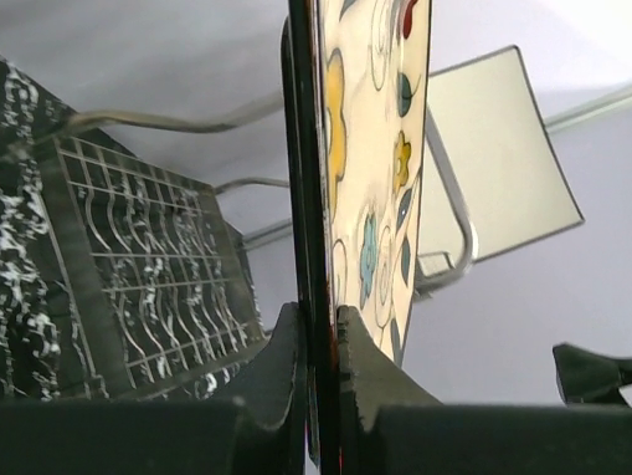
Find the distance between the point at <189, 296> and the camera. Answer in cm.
~78.5 centimetres.
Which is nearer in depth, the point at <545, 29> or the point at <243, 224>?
The point at <545, 29>.
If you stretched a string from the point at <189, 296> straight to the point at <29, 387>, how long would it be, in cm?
~34.9 centimetres.
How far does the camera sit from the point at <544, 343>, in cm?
~85.9 centimetres.
